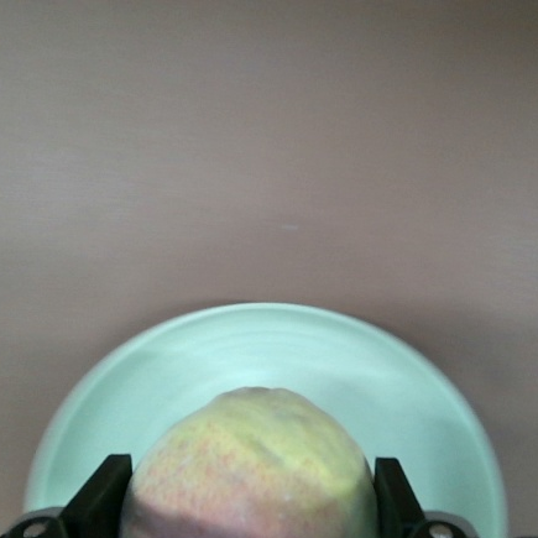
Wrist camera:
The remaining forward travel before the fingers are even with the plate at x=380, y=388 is 0.077 meters.
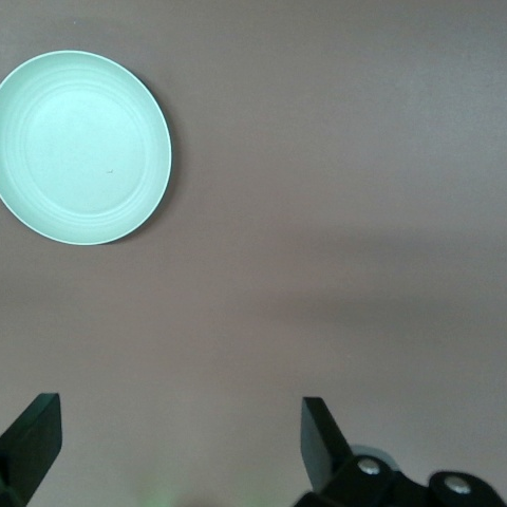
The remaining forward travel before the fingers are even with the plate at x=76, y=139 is 0.359 meters.
